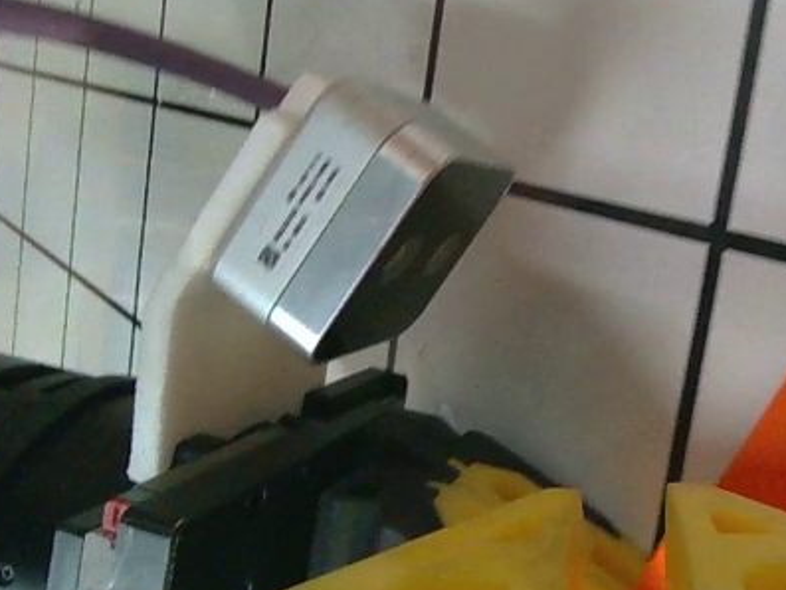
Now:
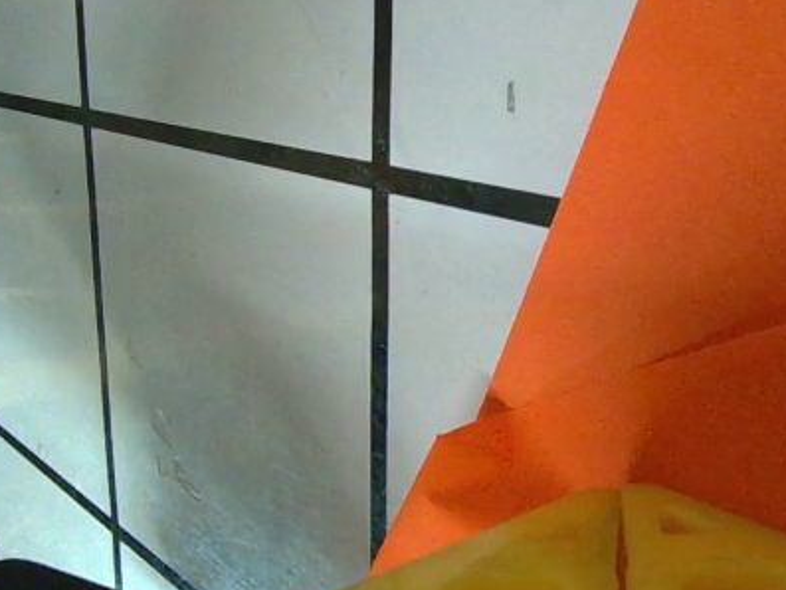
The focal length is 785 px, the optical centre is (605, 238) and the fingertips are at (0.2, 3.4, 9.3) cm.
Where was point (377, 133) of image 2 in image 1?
[720, 205]
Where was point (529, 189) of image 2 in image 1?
out of view
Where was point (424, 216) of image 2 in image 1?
[752, 266]
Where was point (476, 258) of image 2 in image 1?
out of view
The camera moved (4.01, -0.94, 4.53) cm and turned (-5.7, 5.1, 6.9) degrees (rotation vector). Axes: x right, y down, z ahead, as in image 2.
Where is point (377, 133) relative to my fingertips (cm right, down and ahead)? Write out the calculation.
In image 1: (720, 205)
Lens distortion: small
Corrected for the turn = (720, 205) rotated by (5.7, -5.1, -6.9) degrees = (641, 117)
Parallax in x = 641 - 377 = 264 px
Pixels from centre = 641 - 605 = 36 px
Depth = (focal length × move right - pixels from centre × move ahead) / parallax = (785 × 4.01 - 36 × 4.53) / 264 = (3147.85 - 163.08) / 264 = 2984.77 / 264 = 11.3 cm
Right of the camera = (x - centre x) × depth / focal length = (377 - 605) × 11.3 / 785 = -3.3 cm
Down from the camera = (y - centre y) × depth / focal length = (133 - 238) × 11.3 / 785 = -1.5 cm
Offset = (right, down, depth) - fingertips = (-3.3, -1.5, 11.3) - (0.2, 3.4, 9.3) = (-3.5, -4.9, 2.0) cm
Between the fingers? no
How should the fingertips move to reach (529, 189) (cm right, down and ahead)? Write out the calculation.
In image 1: out of view, so can't triangulate
Depth by eye ≈ 9.7 cm
Right of the camera = (x - centre x) × depth / focal length = (529 - 605) × 9.7 / 785 = -0.9 cm
Down from the camera = (y - centre y) × depth / focal length = (189 - 238) × 9.7 / 785 = -0.6 cm
Offset = (right, down, depth) - fingertips = (-0.9, -0.6, 9.7) - (0.2, 3.4, 9.3) = (-1.1, -4.0, 0.4) cm
Between the fingers? no
